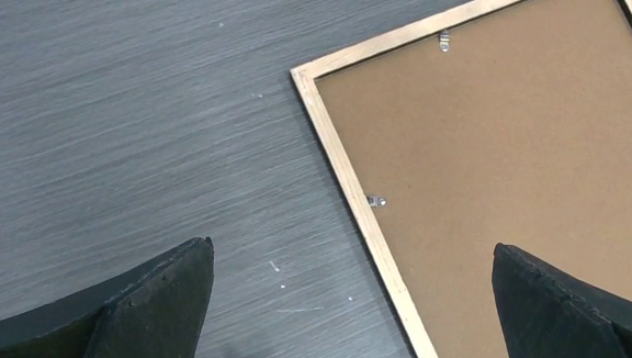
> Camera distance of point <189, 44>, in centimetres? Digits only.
42.1
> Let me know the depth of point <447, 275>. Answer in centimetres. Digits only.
38.2
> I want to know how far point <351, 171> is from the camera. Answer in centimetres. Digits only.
38.6
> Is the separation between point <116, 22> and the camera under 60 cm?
yes
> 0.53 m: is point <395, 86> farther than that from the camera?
no
